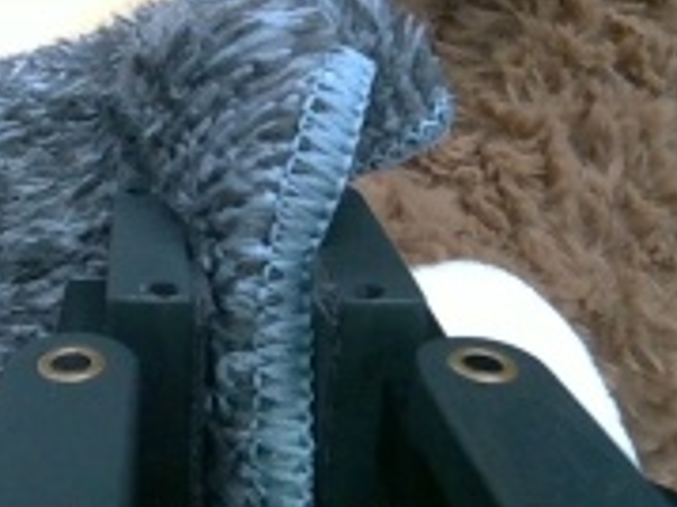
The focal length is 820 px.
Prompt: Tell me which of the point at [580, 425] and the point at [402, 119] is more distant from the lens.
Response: For the point at [580, 425] versus the point at [402, 119], the deeper object is the point at [402, 119].

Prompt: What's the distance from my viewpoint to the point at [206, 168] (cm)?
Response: The distance from the camera to the point at [206, 168] comes out to 9.7cm.

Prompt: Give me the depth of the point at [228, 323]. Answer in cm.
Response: The point at [228, 323] has a depth from the camera of 8.9cm.

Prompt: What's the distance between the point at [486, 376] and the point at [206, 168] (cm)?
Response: Between the point at [486, 376] and the point at [206, 168], the distance is 4.1cm.

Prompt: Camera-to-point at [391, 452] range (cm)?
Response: The distance between the lens and the point at [391, 452] is 8.3cm.

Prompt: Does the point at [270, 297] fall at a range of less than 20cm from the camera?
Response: Yes.

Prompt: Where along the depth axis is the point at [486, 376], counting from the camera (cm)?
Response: The point at [486, 376] appears at a camera distance of 7.7cm.

